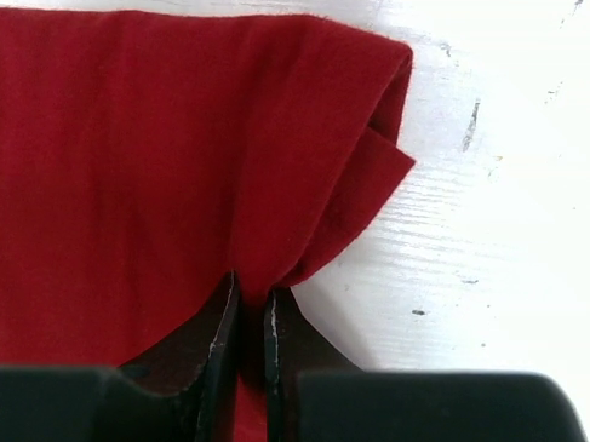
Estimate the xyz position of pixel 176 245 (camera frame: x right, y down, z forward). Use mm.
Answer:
(-39, 8, 154)

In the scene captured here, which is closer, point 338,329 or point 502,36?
point 502,36

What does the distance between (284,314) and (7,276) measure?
0.381 ft

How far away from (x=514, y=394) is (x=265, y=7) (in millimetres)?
136

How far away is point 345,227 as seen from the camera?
14.0 cm

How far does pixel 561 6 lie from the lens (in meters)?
0.14

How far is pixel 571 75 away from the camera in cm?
14.4

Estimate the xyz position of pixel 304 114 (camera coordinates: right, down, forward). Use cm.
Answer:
(0.3, -2.9, 13.0)

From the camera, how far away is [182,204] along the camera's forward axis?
149mm

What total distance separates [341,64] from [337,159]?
25mm

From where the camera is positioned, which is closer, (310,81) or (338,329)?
(310,81)

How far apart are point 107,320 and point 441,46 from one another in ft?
0.47

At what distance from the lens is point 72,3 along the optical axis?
0.15 metres

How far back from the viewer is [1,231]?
16.0cm

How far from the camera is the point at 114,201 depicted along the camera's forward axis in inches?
5.96

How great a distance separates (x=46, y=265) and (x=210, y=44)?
9.6 centimetres

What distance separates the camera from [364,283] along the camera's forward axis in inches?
6.89

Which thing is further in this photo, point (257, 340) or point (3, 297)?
point (3, 297)

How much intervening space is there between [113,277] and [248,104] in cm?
7.7

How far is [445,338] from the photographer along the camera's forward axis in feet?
0.59

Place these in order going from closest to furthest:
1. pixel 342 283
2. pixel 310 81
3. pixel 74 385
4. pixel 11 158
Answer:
1. pixel 74 385
2. pixel 310 81
3. pixel 11 158
4. pixel 342 283

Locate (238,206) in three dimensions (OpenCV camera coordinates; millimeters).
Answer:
(-17, -4, 144)

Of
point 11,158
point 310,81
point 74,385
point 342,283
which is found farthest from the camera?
point 342,283
